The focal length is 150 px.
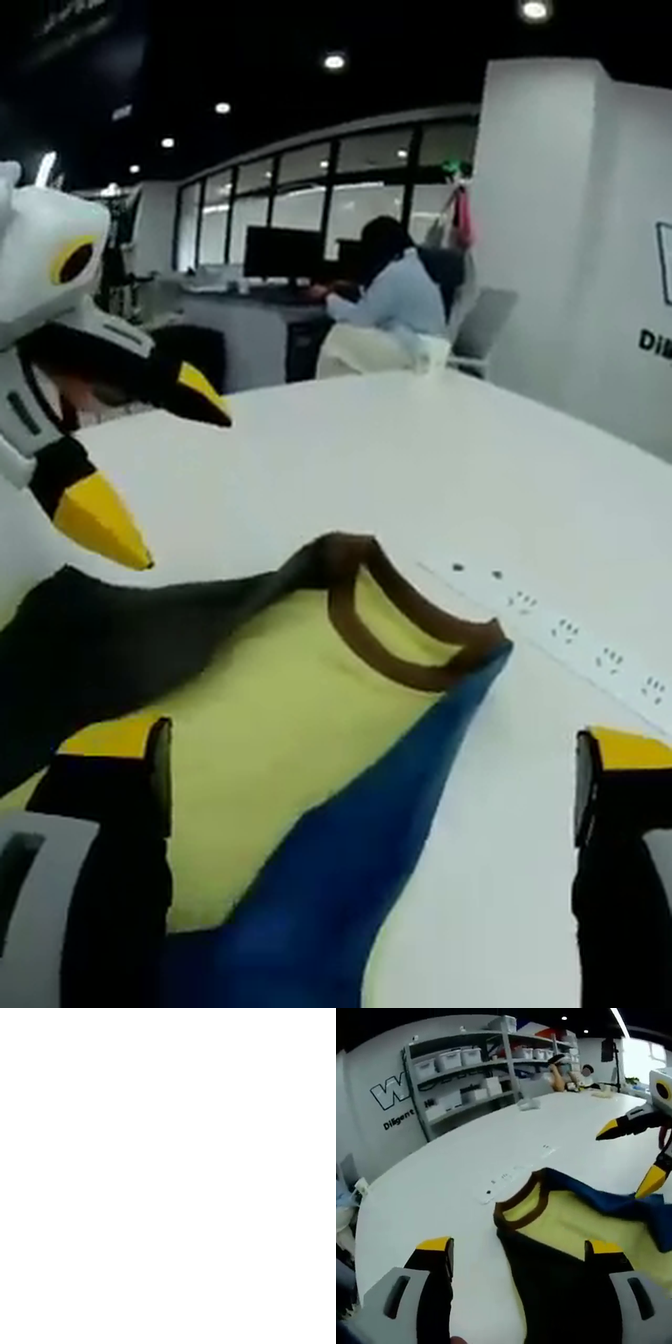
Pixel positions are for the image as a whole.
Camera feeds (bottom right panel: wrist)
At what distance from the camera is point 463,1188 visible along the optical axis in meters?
0.36

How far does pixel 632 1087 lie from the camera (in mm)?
1813

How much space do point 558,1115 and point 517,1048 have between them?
2.55m

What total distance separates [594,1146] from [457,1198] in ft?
1.35

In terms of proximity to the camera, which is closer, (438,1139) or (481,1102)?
(438,1139)

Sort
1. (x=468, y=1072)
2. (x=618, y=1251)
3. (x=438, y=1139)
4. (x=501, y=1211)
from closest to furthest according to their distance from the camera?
(x=618, y=1251), (x=501, y=1211), (x=438, y=1139), (x=468, y=1072)

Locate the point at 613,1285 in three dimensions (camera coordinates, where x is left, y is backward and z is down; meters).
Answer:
(-0.052, -0.043, 0.055)

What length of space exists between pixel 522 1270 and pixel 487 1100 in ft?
7.24

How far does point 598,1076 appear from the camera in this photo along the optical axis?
3211 mm

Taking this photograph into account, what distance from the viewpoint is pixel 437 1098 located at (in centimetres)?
173.0

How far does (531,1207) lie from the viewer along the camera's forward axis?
0.867ft

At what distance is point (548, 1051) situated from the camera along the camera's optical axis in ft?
7.36

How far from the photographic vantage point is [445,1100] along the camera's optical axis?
5.900 feet

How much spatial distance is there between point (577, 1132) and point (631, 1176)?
27.3 cm

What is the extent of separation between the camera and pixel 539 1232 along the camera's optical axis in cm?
22.2

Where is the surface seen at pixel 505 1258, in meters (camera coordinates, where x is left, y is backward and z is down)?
(0.001, -0.202, 0.126)

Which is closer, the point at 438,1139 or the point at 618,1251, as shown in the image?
the point at 618,1251
